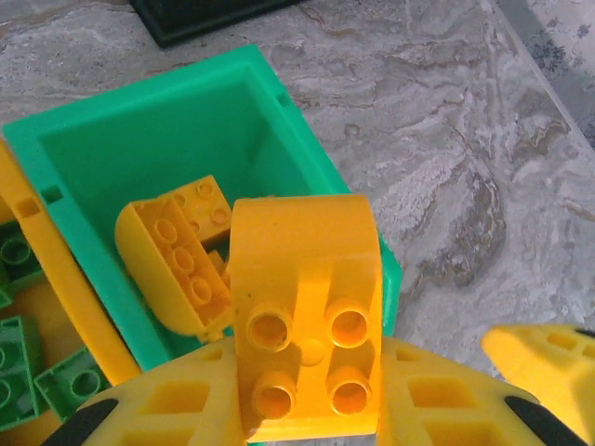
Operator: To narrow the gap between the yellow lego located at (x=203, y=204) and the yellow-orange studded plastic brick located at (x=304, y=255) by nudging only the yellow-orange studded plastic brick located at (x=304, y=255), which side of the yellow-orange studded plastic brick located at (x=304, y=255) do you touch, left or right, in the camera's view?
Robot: Right
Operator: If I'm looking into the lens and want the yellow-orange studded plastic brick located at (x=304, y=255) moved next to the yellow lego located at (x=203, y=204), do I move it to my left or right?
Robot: Right
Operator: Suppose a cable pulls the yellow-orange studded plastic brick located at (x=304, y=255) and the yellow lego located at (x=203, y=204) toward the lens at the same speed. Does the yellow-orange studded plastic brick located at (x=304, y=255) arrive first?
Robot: Yes
